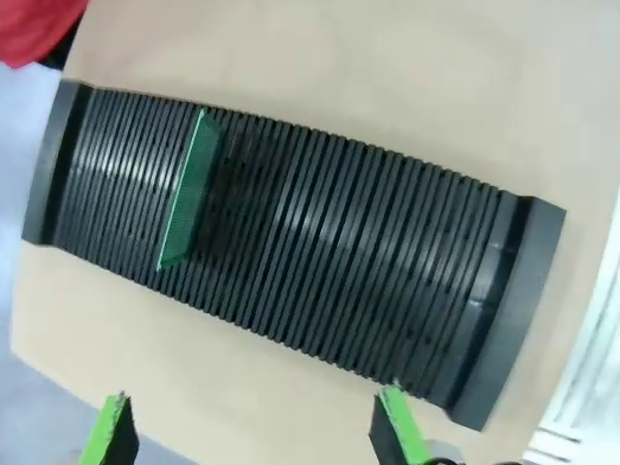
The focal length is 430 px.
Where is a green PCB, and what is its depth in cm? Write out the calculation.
Pixel: (203, 151)
Opposite edges: (171, 264), (211, 118)
Size in the image = √((211 − 171)² + (264 − 118)²) = 151 px
Physical size ≈ 12.4 cm
Depth = focal length × physical size ÷ size in the image = 430 × 12.4 ÷ 151 = 35.3 cm
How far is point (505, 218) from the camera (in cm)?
28.3
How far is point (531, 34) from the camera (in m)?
0.280
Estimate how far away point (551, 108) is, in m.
0.283
